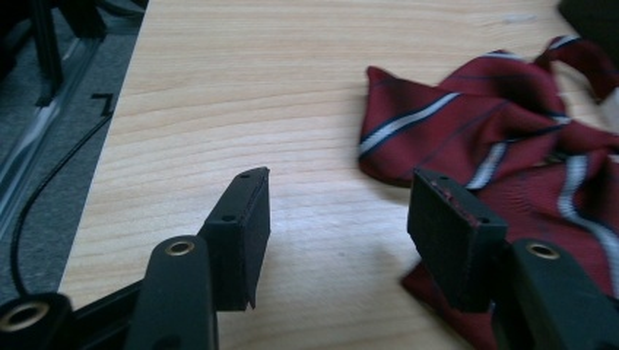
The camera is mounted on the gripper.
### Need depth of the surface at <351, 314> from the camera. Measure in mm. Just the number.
106

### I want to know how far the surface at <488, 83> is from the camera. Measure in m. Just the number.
0.160

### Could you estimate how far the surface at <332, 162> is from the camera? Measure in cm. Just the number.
13.7

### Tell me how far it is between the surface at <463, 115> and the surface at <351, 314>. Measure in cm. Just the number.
10.2

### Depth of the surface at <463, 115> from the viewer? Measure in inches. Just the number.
5.8

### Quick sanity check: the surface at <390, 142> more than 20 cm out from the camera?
No

